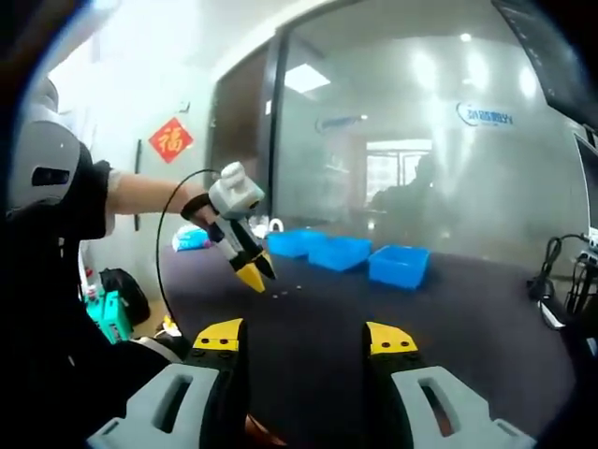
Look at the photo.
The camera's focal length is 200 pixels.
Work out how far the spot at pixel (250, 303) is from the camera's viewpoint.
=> Roughly 301 mm.
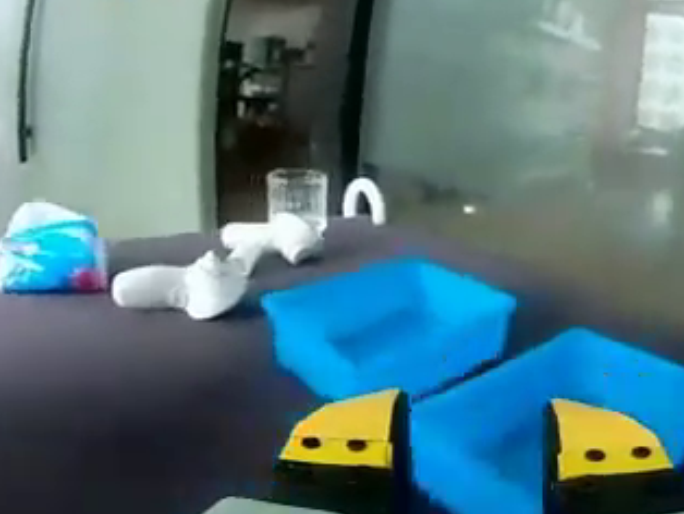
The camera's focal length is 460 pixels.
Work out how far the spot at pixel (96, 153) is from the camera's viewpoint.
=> Roughly 1429 mm.
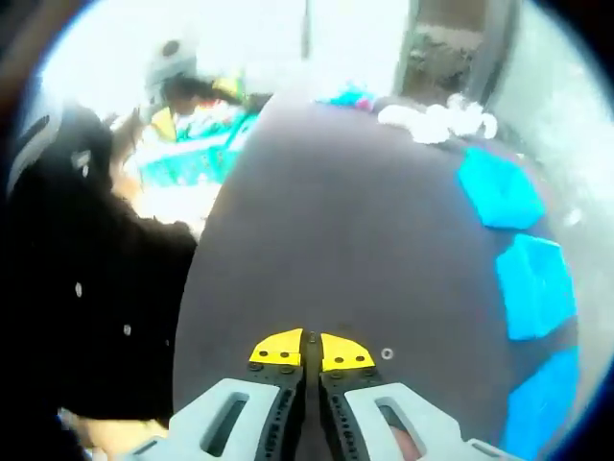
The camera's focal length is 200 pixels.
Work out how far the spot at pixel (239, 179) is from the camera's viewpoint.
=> Roughly 236 mm.
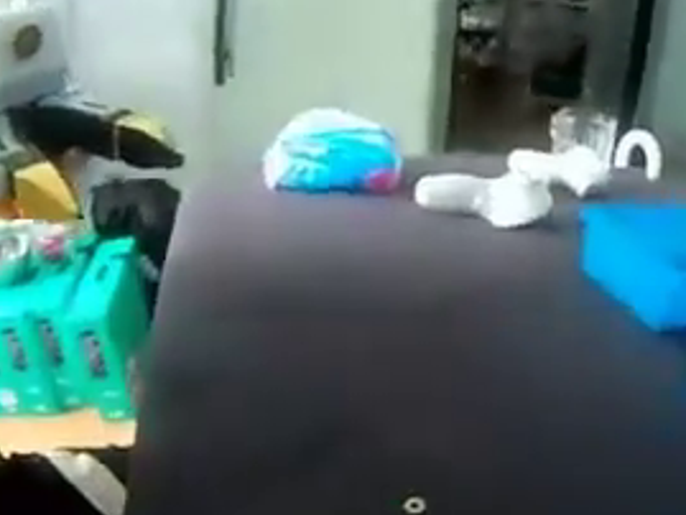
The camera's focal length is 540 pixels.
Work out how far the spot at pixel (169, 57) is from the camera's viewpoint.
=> Roughly 1611 mm.
